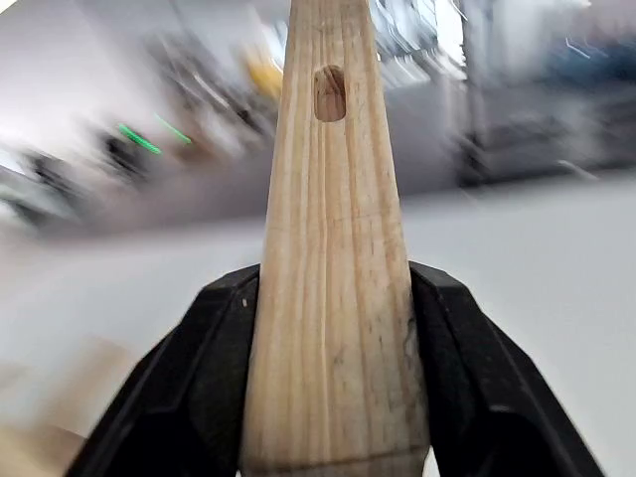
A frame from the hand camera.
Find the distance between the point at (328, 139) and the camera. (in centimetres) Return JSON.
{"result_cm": 10.6}

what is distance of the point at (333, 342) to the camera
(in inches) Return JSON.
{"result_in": 3.0}

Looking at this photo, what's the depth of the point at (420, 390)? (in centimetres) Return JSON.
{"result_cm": 6.8}

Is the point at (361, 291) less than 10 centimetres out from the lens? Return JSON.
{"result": true}

